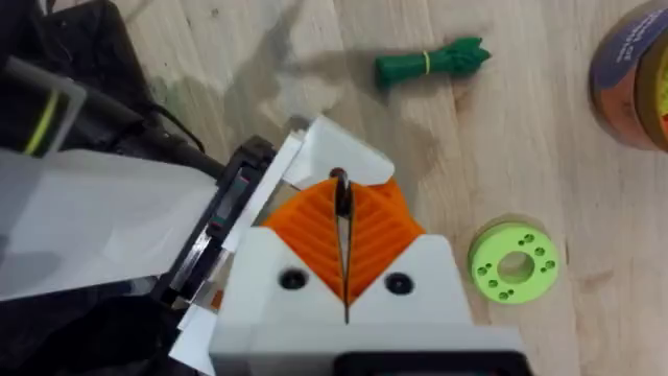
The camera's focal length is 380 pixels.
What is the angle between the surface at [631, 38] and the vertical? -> 8°.
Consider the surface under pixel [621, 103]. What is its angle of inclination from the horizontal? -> 82°.
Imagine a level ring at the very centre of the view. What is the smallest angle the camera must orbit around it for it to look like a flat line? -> 73°.
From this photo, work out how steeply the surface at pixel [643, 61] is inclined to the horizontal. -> 89°.
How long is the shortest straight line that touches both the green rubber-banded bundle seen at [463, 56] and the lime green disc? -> 153 millimetres.
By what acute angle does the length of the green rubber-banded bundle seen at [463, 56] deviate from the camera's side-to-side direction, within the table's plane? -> 13°.
